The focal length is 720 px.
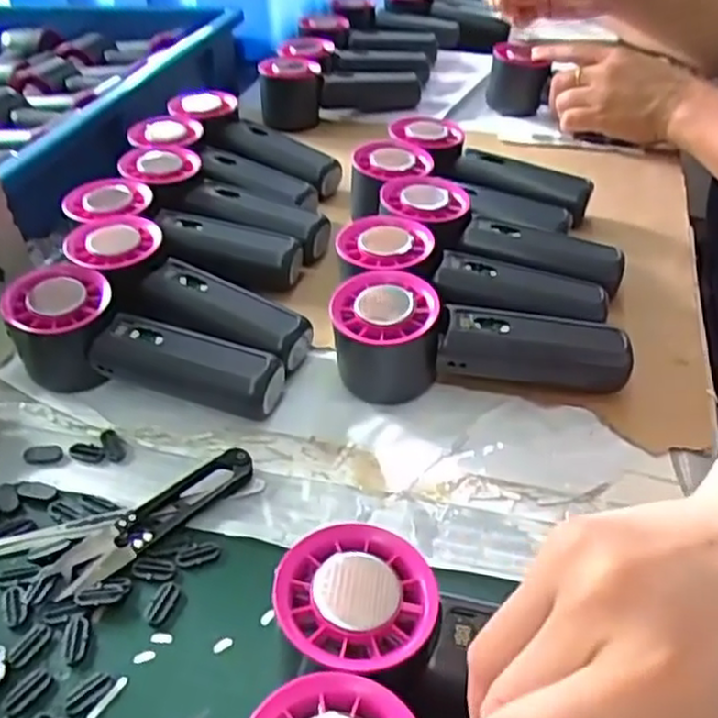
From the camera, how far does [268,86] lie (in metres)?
0.665

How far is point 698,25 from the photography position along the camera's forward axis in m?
0.760

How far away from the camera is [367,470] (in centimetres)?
36.2

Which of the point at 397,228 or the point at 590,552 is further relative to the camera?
the point at 397,228

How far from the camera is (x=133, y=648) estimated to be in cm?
29.8

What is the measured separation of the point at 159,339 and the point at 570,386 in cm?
22.7

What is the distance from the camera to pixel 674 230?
53.1 cm

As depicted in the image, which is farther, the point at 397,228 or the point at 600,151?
the point at 600,151

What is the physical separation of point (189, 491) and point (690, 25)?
0.721 meters

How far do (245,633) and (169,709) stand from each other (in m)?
0.041

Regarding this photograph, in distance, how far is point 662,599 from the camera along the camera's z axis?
0.166 m

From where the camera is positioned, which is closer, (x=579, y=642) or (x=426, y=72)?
(x=579, y=642)

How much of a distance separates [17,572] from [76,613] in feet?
0.130

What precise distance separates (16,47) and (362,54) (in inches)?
15.97

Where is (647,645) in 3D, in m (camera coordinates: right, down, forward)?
(0.063, 0.062, 0.157)

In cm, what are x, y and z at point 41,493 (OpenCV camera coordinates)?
(-15.9, 6.8, 36.0)

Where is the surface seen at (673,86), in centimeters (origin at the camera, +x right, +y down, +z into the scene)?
(26.3, -22.8, 60.2)

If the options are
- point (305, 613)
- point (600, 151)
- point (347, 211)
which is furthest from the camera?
point (600, 151)

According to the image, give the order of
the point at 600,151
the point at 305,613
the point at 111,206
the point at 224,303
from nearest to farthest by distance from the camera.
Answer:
1. the point at 305,613
2. the point at 224,303
3. the point at 111,206
4. the point at 600,151

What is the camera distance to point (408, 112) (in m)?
0.707

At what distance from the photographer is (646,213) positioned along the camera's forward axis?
555mm

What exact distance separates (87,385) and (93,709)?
0.190 m

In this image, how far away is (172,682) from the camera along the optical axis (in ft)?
0.940
